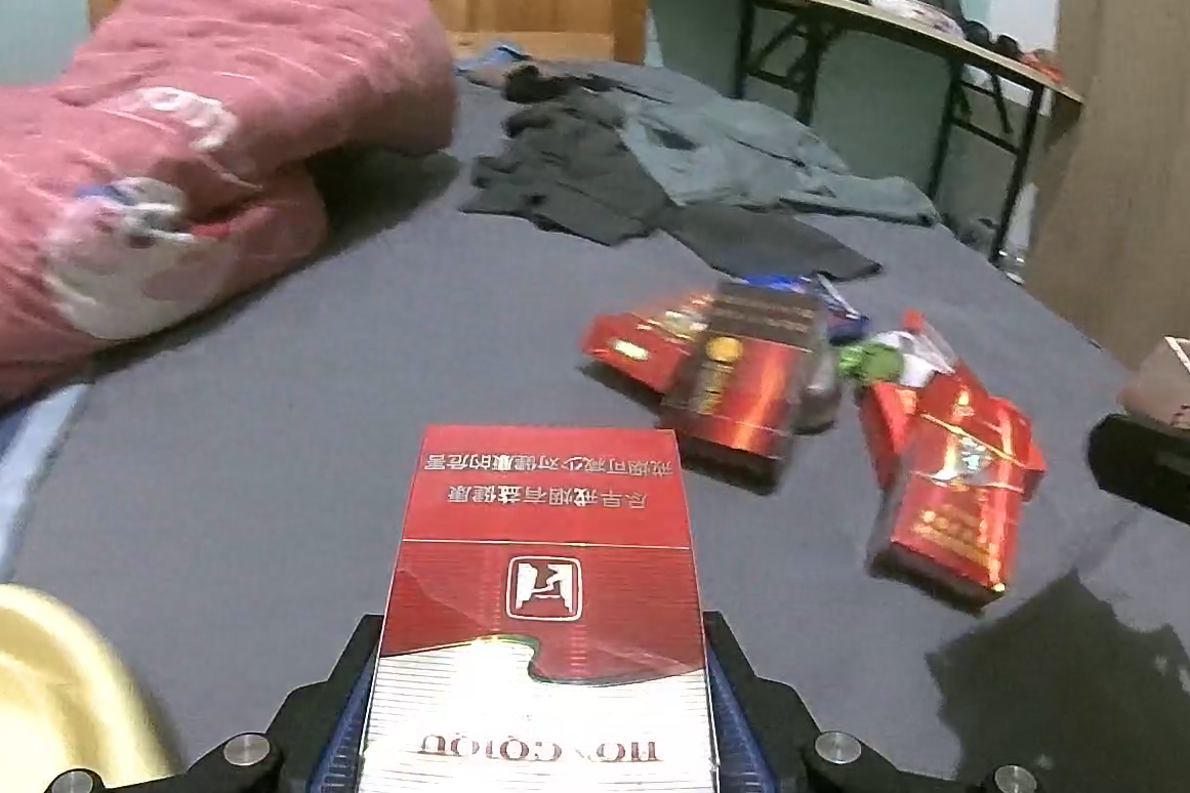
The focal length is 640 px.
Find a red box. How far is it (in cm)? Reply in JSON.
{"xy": [541, 692], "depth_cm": 9.2}
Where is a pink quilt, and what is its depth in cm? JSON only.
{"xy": [51, 224], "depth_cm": 26.5}
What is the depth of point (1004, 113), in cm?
137.7
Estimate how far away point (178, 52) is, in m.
0.391
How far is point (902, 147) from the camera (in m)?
1.731
